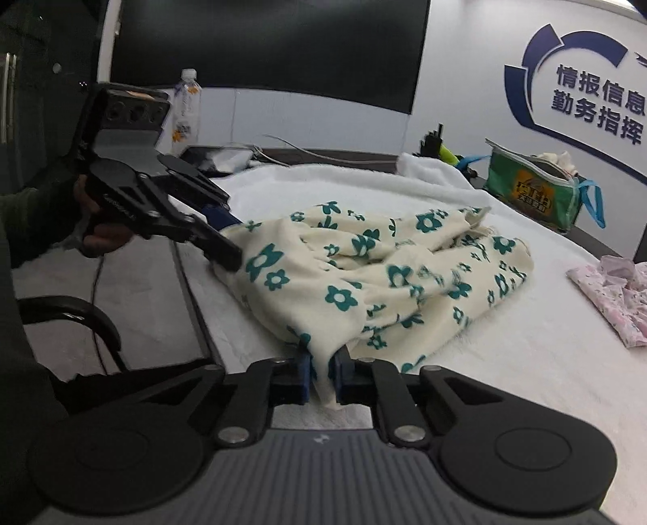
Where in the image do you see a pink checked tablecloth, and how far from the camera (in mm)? Not found
What's the straight distance from the spot at pixel <566, 245> over to the spot at pixel <452, 90> in mm? Number only. 2908
Point to a flowered garment. <388, 275>
What is the distance between the spot at pixel <323, 116> and the spot at pixel <419, 276>, measured point to point in mm? Number only. 2246
